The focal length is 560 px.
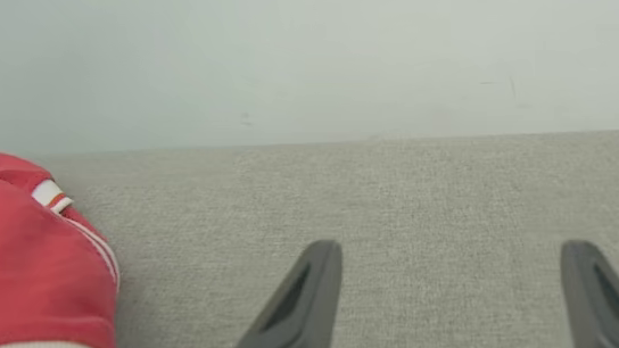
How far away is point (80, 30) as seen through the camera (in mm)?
588

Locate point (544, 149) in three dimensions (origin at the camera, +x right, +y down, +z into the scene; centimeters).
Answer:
(15.1, -1.8, 34.1)

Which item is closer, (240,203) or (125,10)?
(240,203)

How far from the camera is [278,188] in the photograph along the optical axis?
0.33 metres

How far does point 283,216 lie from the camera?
0.979ft

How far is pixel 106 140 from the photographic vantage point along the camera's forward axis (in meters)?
0.64

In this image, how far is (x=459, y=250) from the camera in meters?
0.25

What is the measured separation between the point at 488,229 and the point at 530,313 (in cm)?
6.2

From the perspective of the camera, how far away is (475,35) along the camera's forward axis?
1.717 feet

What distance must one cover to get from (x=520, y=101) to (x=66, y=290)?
0.47 meters

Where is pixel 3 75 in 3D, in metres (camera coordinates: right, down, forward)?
(-0.288, -0.093, 0.625)

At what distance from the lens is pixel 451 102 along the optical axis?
1.836 ft

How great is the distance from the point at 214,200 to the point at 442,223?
0.421ft

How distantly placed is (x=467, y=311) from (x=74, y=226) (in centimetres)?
15.5

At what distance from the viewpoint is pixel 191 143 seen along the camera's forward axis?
62.8 cm

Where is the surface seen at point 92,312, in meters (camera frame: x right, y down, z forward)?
(-0.063, 0.042, 0.181)

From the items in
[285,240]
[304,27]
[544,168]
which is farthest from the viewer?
[304,27]

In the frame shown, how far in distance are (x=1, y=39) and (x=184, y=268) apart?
0.44 metres

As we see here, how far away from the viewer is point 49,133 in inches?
25.51

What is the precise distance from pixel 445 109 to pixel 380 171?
255 millimetres

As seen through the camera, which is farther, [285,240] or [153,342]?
[285,240]

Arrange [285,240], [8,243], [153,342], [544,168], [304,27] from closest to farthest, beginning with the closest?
1. [8,243]
2. [153,342]
3. [285,240]
4. [544,168]
5. [304,27]
